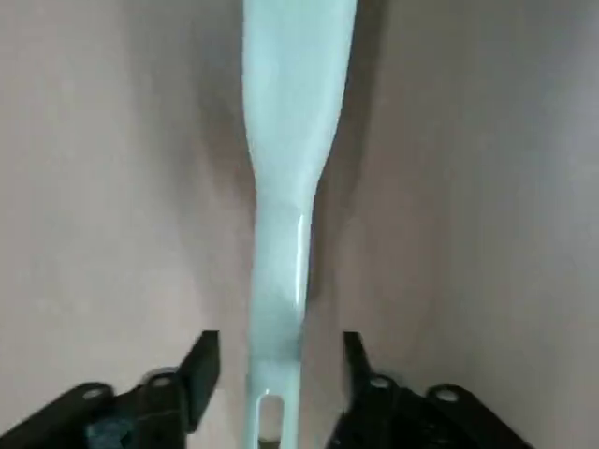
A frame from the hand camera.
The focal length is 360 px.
[INFO] nearest pick (the surface at (x=171, y=93), the surface at (x=140, y=282)): The surface at (x=171, y=93).
[INFO] the surface at (x=73, y=431) → the surface at (x=171, y=93) length: 14.8 centimetres.
[INFO] more remote of the surface at (x=320, y=220) and the surface at (x=73, y=431): The surface at (x=320, y=220).
[INFO] the surface at (x=130, y=224) camera range: 20.6 centimetres.
[INFO] measured depth of the surface at (x=410, y=254): 21.5 centimetres.
[INFO] the surface at (x=21, y=55) observed depth: 17.1 centimetres.
